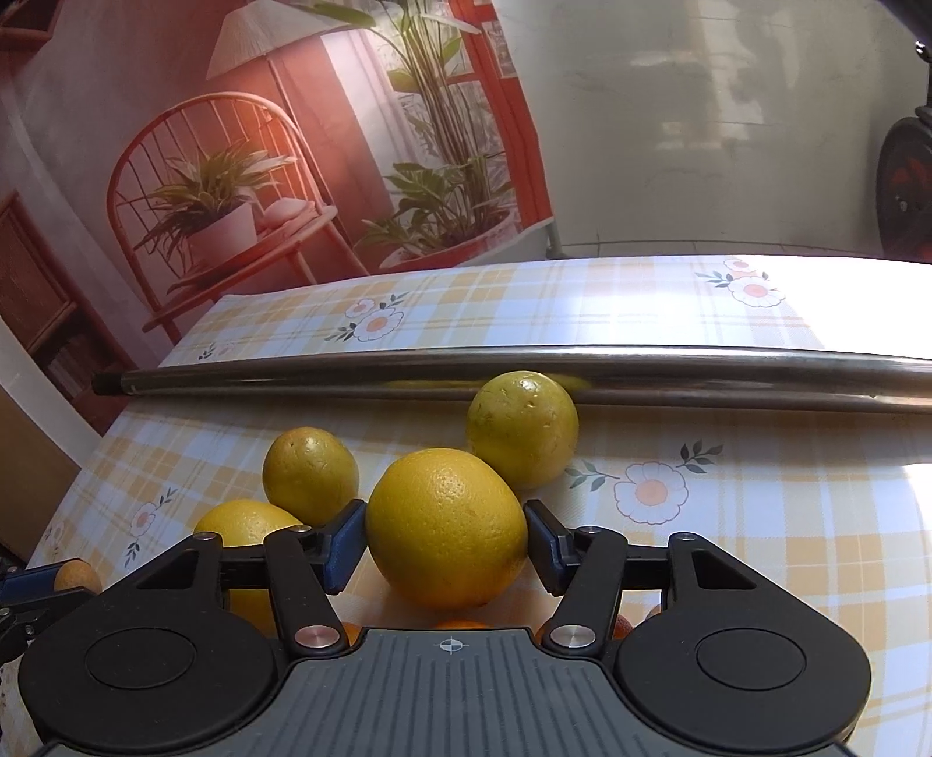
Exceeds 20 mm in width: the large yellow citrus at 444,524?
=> yes
